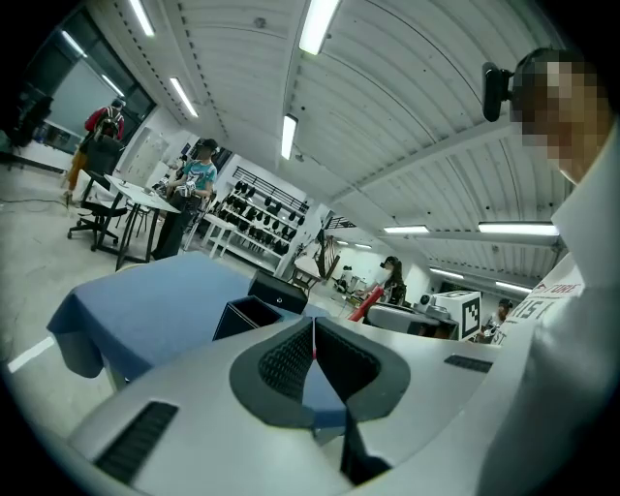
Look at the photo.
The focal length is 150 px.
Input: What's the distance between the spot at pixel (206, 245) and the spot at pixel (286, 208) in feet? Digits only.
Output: 6.9
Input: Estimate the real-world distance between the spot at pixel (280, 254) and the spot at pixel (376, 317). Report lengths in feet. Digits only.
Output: 12.0
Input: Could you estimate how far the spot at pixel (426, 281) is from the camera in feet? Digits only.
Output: 13.3
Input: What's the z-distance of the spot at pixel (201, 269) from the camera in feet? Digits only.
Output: 1.7
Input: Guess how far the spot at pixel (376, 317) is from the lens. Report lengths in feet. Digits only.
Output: 0.5
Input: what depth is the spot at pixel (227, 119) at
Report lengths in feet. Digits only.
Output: 8.3
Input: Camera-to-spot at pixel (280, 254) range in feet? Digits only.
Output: 12.2
